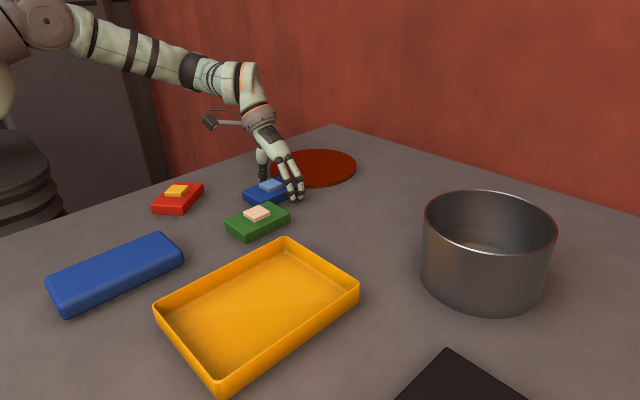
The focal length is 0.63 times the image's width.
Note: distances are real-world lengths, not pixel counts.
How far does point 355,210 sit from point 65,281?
0.431m

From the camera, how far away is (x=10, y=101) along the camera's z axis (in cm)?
77.8

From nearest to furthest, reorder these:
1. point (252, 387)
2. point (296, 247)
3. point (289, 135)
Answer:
point (252, 387), point (296, 247), point (289, 135)

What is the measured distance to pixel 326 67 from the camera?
1.126 meters

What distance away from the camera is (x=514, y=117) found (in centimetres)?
79.5

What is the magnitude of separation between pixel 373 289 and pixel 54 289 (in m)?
0.396

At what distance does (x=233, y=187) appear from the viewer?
2.587ft

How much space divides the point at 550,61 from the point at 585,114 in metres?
0.110

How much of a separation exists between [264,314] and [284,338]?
73mm

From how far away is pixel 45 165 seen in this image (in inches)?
32.12

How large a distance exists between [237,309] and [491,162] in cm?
62.9

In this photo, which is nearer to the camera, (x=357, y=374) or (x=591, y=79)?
(x=357, y=374)

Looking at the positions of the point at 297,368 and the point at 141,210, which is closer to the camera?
the point at 297,368

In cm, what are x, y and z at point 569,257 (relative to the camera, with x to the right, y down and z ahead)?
(34.4, 7.9, 56.3)

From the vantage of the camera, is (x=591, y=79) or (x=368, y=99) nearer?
(x=591, y=79)

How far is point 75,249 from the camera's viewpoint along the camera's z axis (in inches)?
24.64

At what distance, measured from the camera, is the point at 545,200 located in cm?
70.0

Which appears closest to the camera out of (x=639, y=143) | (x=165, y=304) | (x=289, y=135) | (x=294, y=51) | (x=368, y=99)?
(x=165, y=304)

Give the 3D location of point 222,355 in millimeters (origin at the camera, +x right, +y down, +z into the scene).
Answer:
(-104, 166, 436)

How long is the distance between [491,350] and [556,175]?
48.2cm

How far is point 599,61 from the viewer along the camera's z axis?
0.662m

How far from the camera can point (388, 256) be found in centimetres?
58.0

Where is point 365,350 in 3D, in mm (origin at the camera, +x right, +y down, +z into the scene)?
(49, 162, 439)
